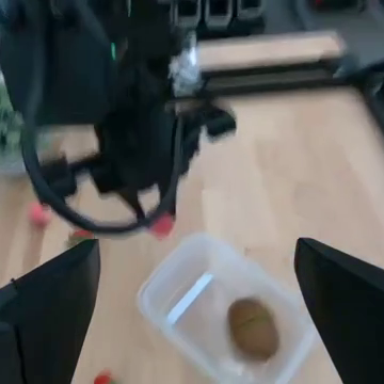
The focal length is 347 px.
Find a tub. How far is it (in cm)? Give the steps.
Pixel: (232, 309)
Edge pixels: (192, 362), (264, 272)
Apparent size = sqrt((264 - 192)^2 + (362 - 272)^2) = 115 px
Actual size ≈ 12.4 cm
Distance = focal length * actual size / apparent size = 347 * 12.4 / 115 = 37.4 cm
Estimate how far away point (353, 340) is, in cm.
7.8
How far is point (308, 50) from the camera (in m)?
0.696
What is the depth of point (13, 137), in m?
0.487
